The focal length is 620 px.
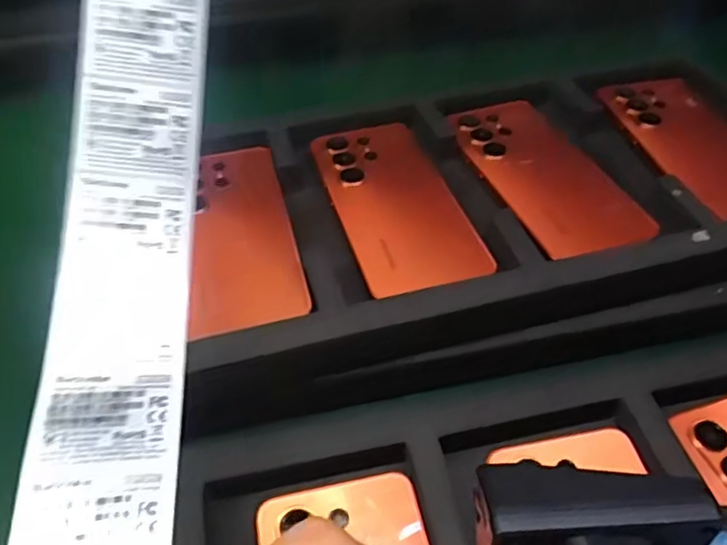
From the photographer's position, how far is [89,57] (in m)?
0.233

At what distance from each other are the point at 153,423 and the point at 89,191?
9.1 centimetres

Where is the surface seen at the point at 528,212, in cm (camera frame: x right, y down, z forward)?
(10.6, -3.9, 39.8)

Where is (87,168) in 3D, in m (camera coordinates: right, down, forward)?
(-0.102, -0.039, 0.229)

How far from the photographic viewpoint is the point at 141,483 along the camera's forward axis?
0.183 metres

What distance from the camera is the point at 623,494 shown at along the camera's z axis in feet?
0.627

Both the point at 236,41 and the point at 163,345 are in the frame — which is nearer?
the point at 163,345

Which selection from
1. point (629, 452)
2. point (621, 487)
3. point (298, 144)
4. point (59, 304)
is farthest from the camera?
point (298, 144)

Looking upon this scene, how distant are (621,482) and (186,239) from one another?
0.571 ft

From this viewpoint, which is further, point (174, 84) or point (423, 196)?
point (423, 196)

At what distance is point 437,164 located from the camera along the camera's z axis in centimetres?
43.8

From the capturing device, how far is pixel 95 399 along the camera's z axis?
0.202m

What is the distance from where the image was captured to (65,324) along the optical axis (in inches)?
8.39

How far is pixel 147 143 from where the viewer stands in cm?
23.7

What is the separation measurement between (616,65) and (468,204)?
0.201m

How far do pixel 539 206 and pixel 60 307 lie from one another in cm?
29.1

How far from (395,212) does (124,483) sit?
259 millimetres

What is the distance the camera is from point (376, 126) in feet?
1.514

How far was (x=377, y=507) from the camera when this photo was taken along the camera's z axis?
29.8 cm

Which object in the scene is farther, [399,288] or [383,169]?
[383,169]

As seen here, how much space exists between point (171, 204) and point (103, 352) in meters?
0.061

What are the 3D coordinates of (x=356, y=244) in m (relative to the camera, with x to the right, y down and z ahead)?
(-0.004, -0.017, 0.380)

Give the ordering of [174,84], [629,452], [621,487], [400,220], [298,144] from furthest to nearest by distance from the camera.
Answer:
[298,144], [400,220], [629,452], [174,84], [621,487]
